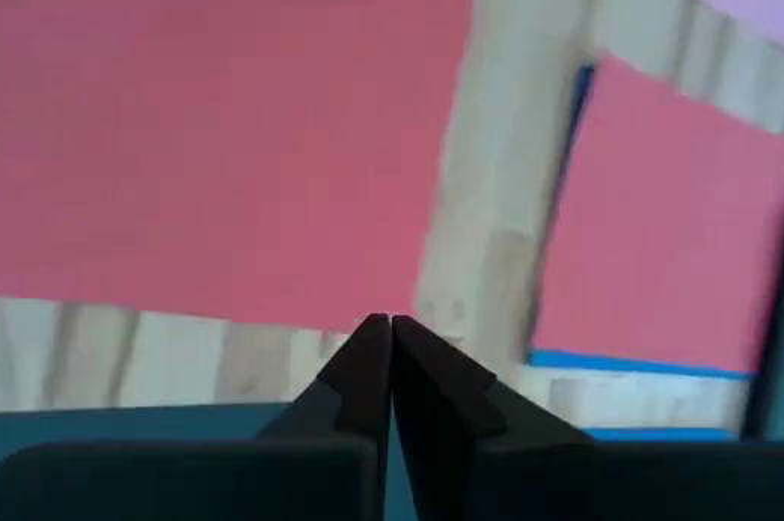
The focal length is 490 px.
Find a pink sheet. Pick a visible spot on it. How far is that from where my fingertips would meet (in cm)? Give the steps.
Where the fingertips would meet: at (398, 341), depth ≈ 10.9 cm
Pink sheet: at (682, 182), depth ≈ 42.9 cm
Ahead = object depth - fingertip depth = 42.9 - 10.9 = 32.0 cm
Right of the fingertips ≈ 28.3 cm
Down from the fingertips ≈ -8.5 cm
Straight-line distance = sqrt(ahead^2 + right^2 + down^2) = sqrt(32.0^2 + 28.3^2 + (-8.5)^2) = 43.6 cm
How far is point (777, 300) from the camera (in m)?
0.498
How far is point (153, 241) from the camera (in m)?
0.265
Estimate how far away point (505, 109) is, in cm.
34.9
